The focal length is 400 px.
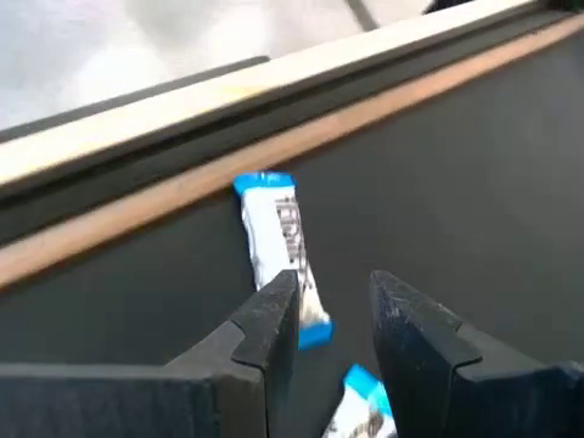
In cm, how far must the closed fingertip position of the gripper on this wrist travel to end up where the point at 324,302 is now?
10.4

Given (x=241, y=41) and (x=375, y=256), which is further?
(x=241, y=41)

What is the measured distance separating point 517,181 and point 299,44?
120.3 centimetres

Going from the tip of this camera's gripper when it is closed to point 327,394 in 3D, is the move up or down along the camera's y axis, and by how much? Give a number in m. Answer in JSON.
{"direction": "down", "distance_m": 0.069}

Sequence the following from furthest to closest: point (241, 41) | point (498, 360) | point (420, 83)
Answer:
point (241, 41) → point (420, 83) → point (498, 360)

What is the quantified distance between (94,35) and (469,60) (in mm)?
1152

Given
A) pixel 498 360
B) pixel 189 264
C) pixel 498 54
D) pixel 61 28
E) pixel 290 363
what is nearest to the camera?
pixel 498 360

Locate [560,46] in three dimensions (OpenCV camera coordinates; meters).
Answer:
(0.236, -0.152, 0.339)

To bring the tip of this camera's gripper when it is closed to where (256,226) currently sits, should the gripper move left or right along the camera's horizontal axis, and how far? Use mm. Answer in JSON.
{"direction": "left", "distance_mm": 31}

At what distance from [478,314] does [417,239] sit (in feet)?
0.197

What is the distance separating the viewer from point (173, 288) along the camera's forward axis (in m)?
0.188

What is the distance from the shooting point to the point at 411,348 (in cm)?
7.5

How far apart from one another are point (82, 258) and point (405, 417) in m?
0.157

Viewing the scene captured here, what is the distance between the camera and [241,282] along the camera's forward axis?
7.85 inches

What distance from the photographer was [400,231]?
237 millimetres

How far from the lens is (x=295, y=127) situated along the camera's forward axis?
0.761ft

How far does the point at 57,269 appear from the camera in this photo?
17.6cm

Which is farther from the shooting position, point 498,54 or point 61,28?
point 61,28

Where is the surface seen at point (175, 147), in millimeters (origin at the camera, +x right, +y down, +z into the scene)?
(-58, -35, 198)

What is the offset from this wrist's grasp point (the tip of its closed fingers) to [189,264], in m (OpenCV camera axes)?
(-0.063, 0.002, 0.085)

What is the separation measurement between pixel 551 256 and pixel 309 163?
0.187 meters

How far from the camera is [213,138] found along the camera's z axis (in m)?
0.207

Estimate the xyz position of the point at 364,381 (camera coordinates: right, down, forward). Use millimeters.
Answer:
(36, 82, 195)

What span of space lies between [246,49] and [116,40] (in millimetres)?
382

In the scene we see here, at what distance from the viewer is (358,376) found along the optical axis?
196mm

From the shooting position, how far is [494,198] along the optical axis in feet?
0.879

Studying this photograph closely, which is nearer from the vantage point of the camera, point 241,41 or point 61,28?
point 61,28
